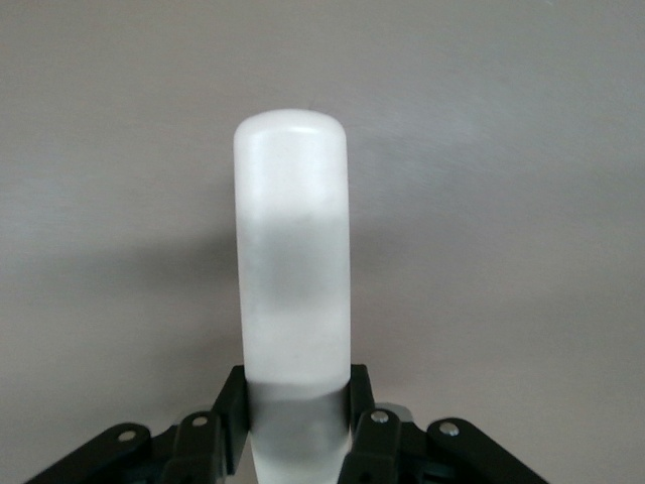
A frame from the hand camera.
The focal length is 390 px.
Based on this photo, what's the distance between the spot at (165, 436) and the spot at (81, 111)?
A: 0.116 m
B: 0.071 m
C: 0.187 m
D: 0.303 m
C
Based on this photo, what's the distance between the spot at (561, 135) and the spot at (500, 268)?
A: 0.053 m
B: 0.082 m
B
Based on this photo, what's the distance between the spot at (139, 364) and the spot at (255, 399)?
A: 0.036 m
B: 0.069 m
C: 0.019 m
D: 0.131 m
D
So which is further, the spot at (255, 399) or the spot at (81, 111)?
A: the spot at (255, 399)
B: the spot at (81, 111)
B
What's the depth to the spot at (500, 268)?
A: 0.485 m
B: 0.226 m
B
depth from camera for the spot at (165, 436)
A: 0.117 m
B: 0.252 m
A
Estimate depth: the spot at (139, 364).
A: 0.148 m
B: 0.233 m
B
